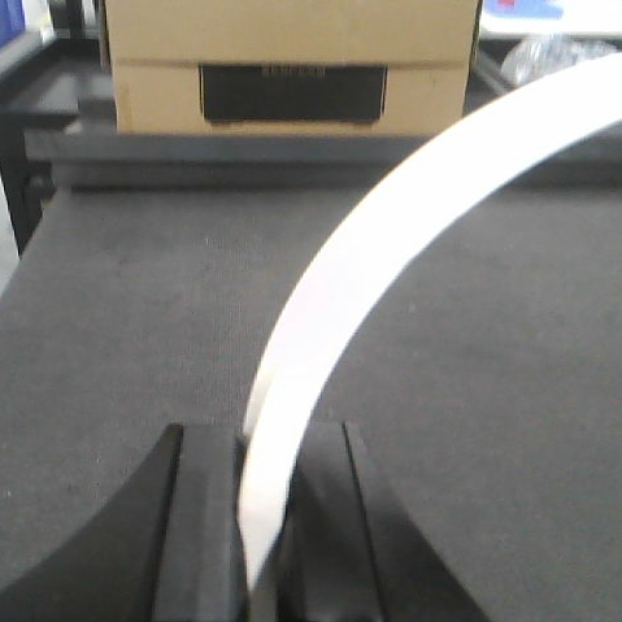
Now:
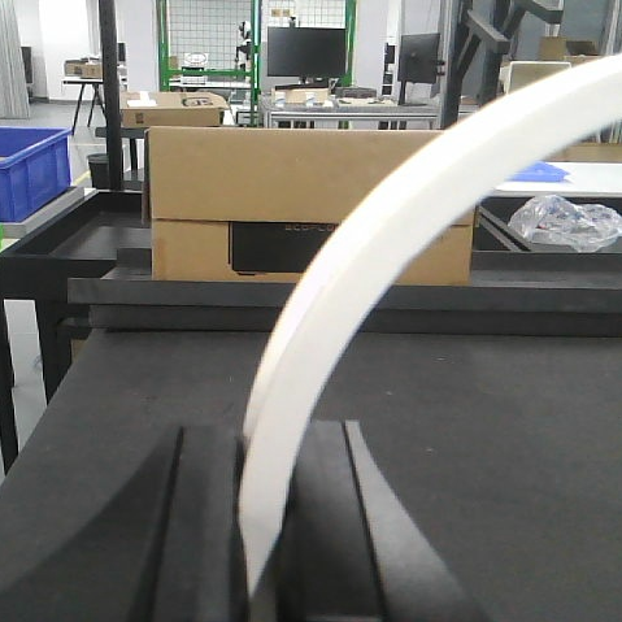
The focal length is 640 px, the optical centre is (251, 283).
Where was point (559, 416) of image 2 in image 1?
[546, 270]
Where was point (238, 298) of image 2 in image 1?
[212, 152]
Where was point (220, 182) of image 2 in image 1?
[187, 17]
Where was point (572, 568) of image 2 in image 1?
[552, 421]
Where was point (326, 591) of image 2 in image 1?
on the gripper
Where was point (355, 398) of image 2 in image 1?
hidden
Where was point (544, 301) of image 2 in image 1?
hidden
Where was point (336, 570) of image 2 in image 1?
on the gripper
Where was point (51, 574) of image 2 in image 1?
on the gripper
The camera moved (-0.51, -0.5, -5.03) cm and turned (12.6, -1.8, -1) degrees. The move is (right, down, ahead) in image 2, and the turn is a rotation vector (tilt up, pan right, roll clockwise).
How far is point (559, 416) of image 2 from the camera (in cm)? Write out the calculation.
Same point in image 1: (546, 270)
Lens distortion: small
With the camera's turn undone = (546, 270) rotated by (-12.6, 1.8, 1) degrees = (576, 419)
Shift in x = 576 - 559 = 17 px
Pixels from centre = 576 - 251 = 325 px
Depth = (focal length · move right - pixels from centre · move ahead) / shift = (640 · (-0.51) - 325 · (-5.03)) / 17 = (-326.4 - (-1634.75)) / 17 = 1308.35 / 17 = 77.0 cm
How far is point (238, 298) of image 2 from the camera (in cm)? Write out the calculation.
Same point in image 1: (212, 152)
Lens distortion: small
With the camera's turn undone = (212, 152) rotated by (-12.6, 1.8, 1) degrees = (234, 294)
Shift in x = 234 - 238 = -4 px, too small to triangulate
Depth by eye ≈ 92.9 cm
